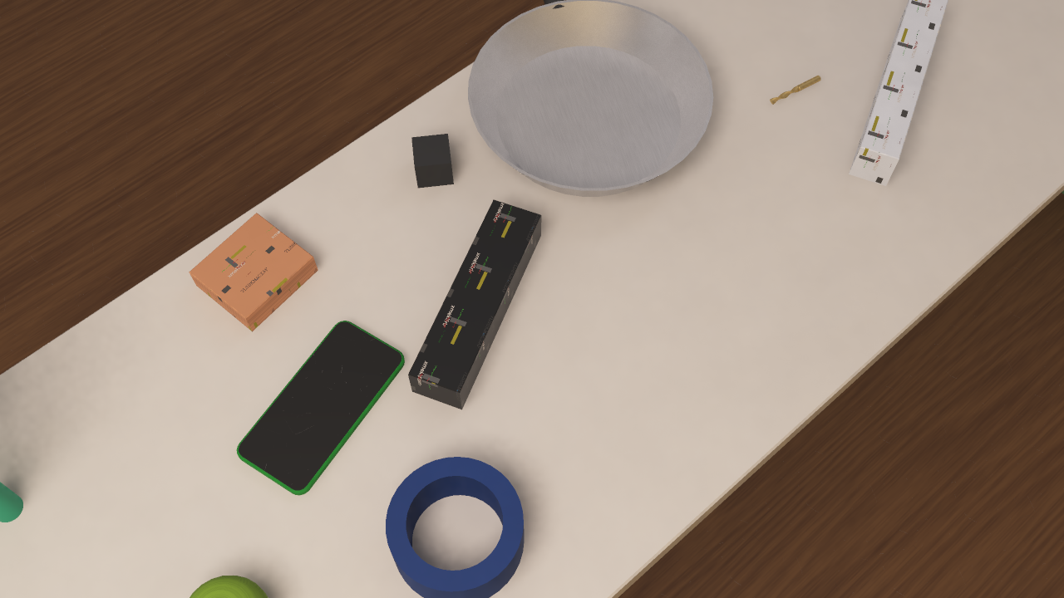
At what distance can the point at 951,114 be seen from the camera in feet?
3.61

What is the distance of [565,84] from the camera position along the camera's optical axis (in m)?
1.11

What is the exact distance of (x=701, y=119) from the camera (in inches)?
41.44

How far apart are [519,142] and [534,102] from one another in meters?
0.05

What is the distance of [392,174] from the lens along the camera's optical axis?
3.493 feet

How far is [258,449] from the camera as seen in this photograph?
918 mm

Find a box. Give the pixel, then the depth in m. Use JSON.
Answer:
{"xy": [898, 91], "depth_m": 1.056}

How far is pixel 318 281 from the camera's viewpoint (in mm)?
1006

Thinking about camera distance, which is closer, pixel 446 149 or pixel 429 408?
pixel 429 408

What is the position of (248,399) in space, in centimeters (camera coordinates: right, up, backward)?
(-24.8, -8.9, -94.9)

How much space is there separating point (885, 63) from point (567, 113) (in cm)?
34.0

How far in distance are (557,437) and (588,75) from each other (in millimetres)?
400

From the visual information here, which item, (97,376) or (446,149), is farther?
(446,149)

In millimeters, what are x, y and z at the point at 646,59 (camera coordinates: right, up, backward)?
(119, 249, -1125)

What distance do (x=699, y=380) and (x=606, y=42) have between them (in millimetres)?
391

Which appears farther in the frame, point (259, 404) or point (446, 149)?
point (446, 149)

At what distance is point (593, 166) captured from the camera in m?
1.06

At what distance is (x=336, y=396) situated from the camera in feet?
3.09
